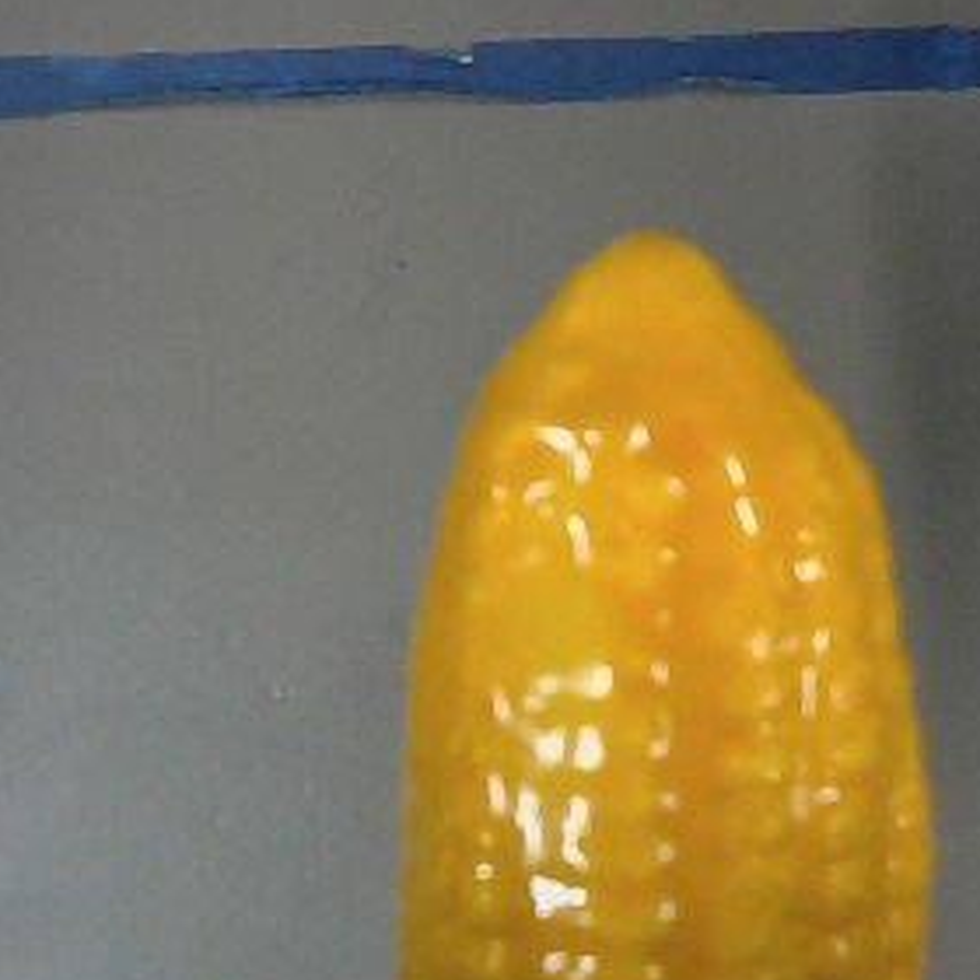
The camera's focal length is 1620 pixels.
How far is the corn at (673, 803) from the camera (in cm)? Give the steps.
Actual size ≈ 4.2 cm
Edge pixels: (406, 793), (927, 814)
Size in the image = √((927 − 406)² + (814 − 793)²) = 521 px
Distance = focal length × actual size ÷ size in the image = 1620 × 4.2 ÷ 521 = 13.1 cm
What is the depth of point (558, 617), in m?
0.128
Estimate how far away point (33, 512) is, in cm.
27.0
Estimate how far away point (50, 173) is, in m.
0.261
